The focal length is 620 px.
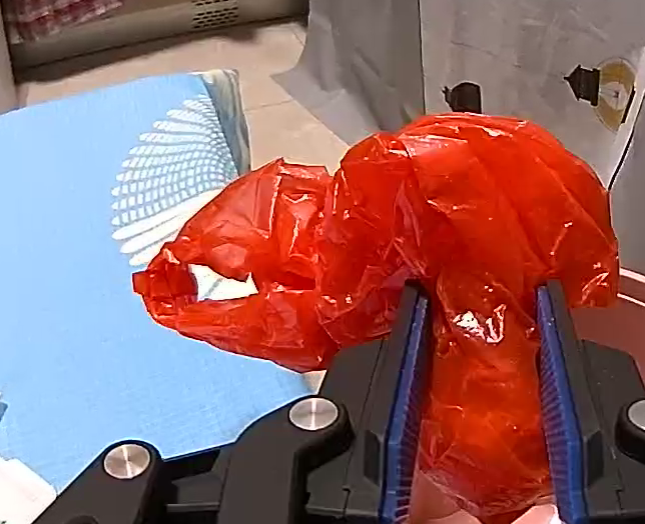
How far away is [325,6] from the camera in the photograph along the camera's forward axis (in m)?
1.010

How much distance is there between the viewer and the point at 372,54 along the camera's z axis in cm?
88.0

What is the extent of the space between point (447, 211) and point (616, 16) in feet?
1.266

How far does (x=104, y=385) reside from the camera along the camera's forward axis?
0.279 meters

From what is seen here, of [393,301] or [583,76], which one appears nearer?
[393,301]

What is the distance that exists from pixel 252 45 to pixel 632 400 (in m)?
1.256

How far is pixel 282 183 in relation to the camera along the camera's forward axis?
0.508 ft

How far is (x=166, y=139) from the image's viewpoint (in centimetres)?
42.4

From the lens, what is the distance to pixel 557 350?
0.093m

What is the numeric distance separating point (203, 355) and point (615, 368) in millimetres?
227

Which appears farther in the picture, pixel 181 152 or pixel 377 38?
pixel 377 38

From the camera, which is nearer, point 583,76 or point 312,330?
point 312,330

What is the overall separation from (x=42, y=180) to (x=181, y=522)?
0.371m

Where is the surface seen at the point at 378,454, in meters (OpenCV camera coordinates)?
(0.006, 0.026, 0.079)

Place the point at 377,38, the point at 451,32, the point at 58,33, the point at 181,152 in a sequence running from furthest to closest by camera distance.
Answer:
the point at 58,33 > the point at 377,38 > the point at 451,32 > the point at 181,152

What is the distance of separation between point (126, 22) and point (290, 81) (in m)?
0.404

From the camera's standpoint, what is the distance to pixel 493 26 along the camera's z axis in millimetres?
516

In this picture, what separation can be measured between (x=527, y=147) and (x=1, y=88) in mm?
1069

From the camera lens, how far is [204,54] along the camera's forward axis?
1.208 meters

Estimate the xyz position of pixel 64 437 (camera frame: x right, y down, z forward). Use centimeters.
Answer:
(-12.1, 8.3, 25.9)

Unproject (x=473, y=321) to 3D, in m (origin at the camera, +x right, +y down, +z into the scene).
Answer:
(0.028, 0.011, 0.112)

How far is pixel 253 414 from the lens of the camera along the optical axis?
264 mm

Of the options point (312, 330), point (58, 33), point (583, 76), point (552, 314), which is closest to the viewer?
point (552, 314)
